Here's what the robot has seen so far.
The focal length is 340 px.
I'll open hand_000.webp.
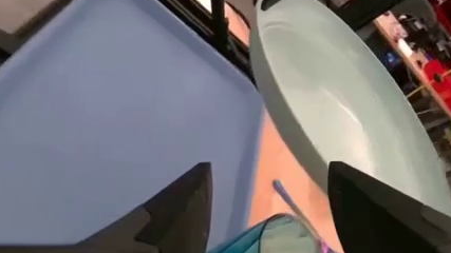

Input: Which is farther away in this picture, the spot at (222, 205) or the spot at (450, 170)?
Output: spot at (450, 170)
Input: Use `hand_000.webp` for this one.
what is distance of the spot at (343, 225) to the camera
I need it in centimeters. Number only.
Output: 9.3
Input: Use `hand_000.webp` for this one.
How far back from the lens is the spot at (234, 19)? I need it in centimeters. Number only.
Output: 73.2
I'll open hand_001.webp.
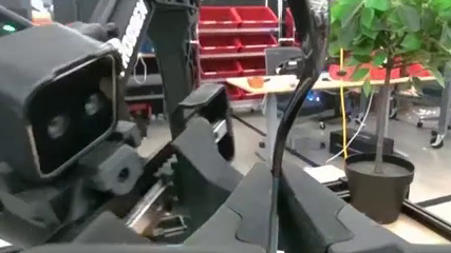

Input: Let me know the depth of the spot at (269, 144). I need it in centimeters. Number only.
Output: 319.1
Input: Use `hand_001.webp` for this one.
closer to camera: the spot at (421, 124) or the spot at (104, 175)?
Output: spot at (104, 175)
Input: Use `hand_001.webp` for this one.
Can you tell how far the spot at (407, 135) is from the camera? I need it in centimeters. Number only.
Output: 357.8
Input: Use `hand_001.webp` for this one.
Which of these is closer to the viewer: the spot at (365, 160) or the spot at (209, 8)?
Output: spot at (365, 160)
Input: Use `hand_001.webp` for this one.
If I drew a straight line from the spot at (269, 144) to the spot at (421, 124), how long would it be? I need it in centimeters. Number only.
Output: 187.1
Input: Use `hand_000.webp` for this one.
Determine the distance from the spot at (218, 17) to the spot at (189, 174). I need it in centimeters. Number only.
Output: 54.4
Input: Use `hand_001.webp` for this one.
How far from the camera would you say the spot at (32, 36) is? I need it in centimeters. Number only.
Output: 12.7
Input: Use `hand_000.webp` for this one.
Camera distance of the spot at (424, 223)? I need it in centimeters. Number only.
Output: 6.4
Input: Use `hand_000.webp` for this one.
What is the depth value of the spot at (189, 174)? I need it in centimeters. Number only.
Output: 9.4
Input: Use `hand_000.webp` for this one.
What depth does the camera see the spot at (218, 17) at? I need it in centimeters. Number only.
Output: 59.8
